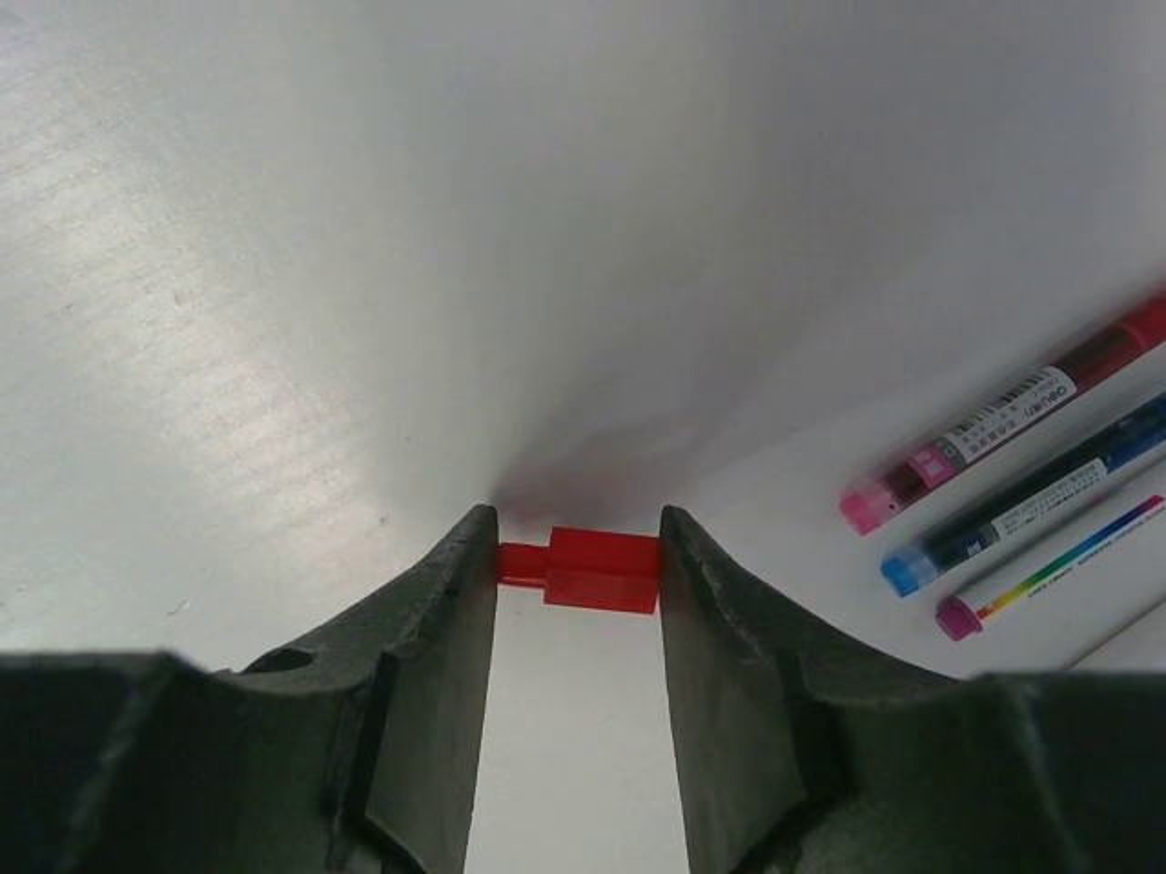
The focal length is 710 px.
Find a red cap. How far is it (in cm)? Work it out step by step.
Pixel: (589, 569)
Endpoints: (575, 605), (583, 530)
Size in the image = sqrt((583 - 575)**2 + (605 - 530)**2) = 75 px
True size ~ 1.5 cm
Distance from the camera = focal length * true size / size in the image = 710 * 1.5 / 75 = 14.2 cm
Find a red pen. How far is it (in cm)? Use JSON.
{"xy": [877, 499], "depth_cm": 16.7}
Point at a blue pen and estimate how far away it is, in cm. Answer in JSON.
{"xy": [1079, 472], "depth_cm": 17.3}
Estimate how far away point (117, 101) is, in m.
0.110
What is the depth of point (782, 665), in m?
0.071
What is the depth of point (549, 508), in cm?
15.6
